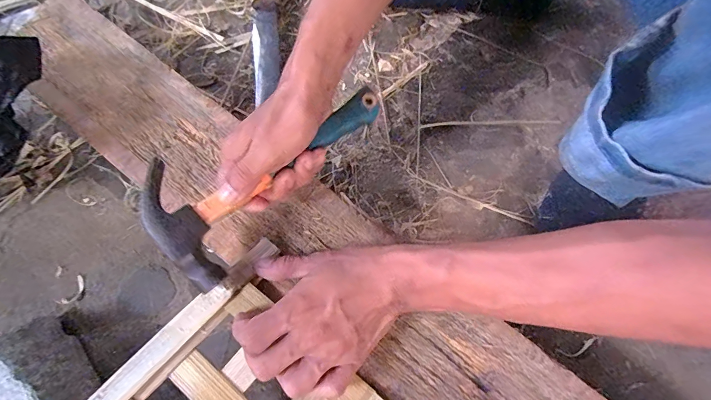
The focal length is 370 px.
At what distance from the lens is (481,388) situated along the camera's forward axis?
0.299 metres

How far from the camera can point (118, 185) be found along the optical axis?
1.294 ft

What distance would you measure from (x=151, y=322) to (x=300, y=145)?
22.9 cm

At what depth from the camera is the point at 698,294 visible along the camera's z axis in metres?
0.201

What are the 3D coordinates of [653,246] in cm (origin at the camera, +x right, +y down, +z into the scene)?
(17.3, 2.7, 21.6)

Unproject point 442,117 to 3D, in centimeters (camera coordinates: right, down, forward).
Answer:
(10.2, -9.7, 43.6)

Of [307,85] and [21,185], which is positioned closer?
[307,85]

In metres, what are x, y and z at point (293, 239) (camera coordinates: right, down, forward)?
(-0.056, 0.036, 0.339)

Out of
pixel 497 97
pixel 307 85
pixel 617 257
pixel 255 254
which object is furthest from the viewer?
pixel 497 97

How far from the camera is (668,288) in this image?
20.7cm

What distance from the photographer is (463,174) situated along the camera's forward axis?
0.414 metres

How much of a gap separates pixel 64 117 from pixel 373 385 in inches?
15.38

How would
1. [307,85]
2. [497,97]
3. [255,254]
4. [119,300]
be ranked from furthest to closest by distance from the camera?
[497,97], [119,300], [255,254], [307,85]

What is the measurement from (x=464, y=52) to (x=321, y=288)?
0.362 m

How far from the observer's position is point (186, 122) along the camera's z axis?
1.228 ft

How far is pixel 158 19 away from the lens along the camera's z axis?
474 mm

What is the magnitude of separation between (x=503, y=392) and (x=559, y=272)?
12.8 centimetres

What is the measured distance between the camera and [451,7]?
19.33 inches

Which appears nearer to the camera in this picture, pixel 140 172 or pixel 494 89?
pixel 140 172

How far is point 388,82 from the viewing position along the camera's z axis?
1.487ft

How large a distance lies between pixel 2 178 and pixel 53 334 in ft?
0.604

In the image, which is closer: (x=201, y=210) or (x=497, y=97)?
(x=201, y=210)

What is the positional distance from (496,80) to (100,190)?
0.470 meters
